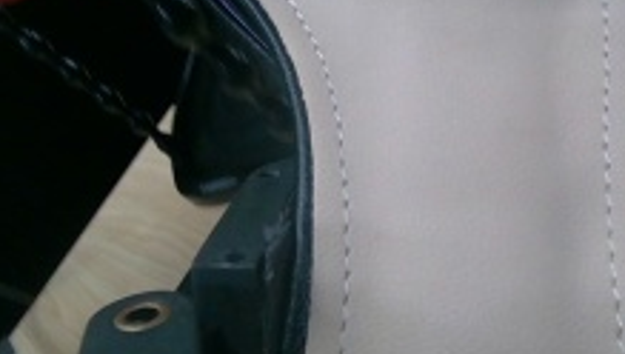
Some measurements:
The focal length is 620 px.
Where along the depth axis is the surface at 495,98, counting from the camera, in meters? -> 0.082 meters
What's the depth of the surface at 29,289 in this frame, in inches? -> 30.8 inches
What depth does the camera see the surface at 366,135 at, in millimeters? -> 85 millimeters
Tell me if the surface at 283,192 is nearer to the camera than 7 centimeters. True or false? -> false
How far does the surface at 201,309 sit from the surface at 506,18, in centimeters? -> 5.5 centimeters
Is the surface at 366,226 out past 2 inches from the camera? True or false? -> true
